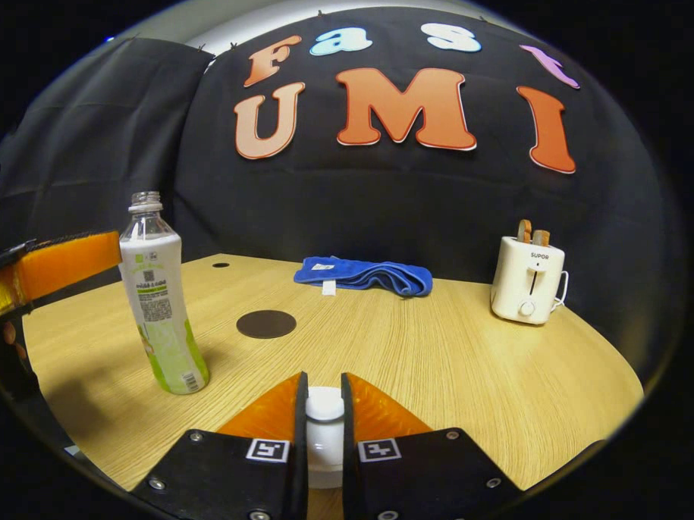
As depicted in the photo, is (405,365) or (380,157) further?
(380,157)

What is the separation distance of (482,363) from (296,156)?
67.7cm

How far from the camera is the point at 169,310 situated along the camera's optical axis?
15.0 centimetres

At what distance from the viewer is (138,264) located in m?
0.126

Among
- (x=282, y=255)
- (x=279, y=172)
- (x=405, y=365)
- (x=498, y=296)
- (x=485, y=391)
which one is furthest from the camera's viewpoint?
(x=282, y=255)

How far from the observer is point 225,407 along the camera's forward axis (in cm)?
15.9

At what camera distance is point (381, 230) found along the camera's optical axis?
23.31 inches

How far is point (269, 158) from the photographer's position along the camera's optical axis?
641 mm

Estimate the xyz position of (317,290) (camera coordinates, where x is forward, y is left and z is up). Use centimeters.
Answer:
(49.4, 6.1, -7.2)

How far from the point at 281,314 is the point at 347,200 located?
37.2cm

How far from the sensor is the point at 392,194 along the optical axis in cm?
55.7

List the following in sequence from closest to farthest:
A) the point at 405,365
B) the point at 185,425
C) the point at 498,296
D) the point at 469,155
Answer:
1. the point at 185,425
2. the point at 405,365
3. the point at 498,296
4. the point at 469,155

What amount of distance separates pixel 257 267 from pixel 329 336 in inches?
16.23

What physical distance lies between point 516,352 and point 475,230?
347 millimetres

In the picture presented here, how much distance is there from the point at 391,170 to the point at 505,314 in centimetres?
43.1

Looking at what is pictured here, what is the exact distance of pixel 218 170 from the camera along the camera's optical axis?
0.721m

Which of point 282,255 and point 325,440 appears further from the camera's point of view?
point 282,255

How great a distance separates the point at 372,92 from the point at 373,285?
1.891 feet

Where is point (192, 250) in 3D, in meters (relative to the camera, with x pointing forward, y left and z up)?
(0.851, 0.637, 0.052)

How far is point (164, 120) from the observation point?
2.130ft

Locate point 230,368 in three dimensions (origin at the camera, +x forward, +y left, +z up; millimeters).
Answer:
(220, 127, -138)

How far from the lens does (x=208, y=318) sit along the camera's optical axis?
33.4 centimetres

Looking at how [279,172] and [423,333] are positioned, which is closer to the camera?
[423,333]
